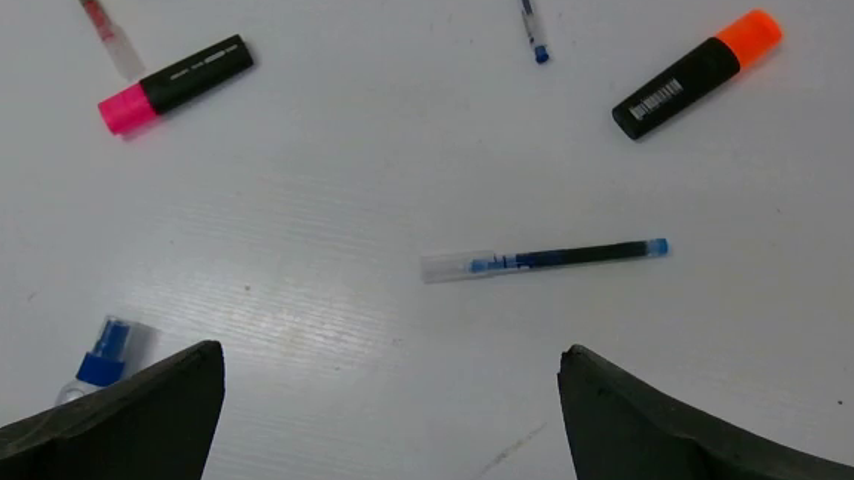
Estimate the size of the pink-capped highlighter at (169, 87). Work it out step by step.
True size ≈ 10.3 cm
Opposite edges: (105, 122), (245, 47)
Size in pixels = √((245 − 105)² + (122 − 47)²) = 159 px
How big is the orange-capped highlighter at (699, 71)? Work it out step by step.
True size ≈ 10.6 cm
Opposite edges: (618, 125), (774, 22)
Size in pixels = √((774 − 618)² + (125 − 22)²) = 187 px
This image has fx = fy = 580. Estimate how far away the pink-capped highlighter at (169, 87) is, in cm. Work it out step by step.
Distance = focal length × true size ÷ size in pixels = 580 × 10.3 ÷ 159 = 37.6 cm
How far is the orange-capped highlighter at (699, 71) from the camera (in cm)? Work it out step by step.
Distance = focal length × true size ÷ size in pixels = 580 × 10.6 ÷ 187 = 32.9 cm
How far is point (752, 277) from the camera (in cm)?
32.2
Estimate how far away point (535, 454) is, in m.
0.318
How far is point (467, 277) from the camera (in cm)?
34.1
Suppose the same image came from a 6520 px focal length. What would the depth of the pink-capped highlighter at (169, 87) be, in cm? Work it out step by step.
Distance = focal length × true size ÷ size in pixels = 6520 × 10.3 ÷ 159 = 422.4 cm
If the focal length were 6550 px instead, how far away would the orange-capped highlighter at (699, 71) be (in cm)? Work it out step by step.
Distance = focal length × true size ÷ size in pixels = 6550 × 10.6 ÷ 187 = 371.3 cm
